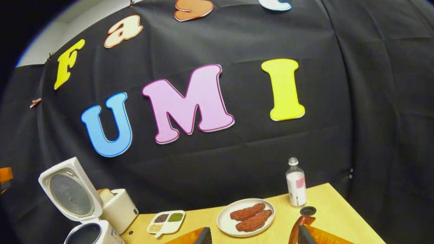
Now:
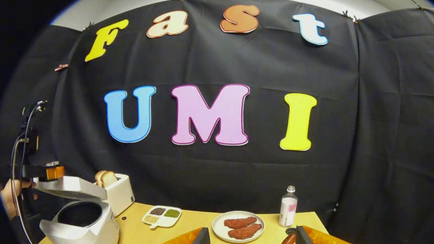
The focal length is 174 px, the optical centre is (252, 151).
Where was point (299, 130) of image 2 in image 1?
[288, 97]
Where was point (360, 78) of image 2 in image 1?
[337, 33]
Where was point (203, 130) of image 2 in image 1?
[185, 122]
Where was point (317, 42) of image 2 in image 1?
[280, 8]
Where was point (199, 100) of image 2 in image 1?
[172, 92]
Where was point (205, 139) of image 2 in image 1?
[188, 131]
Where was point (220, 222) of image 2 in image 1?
[226, 216]
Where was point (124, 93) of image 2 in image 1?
[98, 108]
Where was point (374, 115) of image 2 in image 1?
[363, 67]
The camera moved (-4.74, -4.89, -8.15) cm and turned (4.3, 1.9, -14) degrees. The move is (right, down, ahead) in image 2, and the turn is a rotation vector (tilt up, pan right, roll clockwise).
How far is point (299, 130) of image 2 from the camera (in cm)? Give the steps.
In image 1: (288, 97)
Lens distortion: too large to triangulate
Depth ≈ 80.3 cm
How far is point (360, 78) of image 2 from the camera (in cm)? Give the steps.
In image 1: (337, 33)
Lens distortion: too large to triangulate
Depth ≈ 80.2 cm
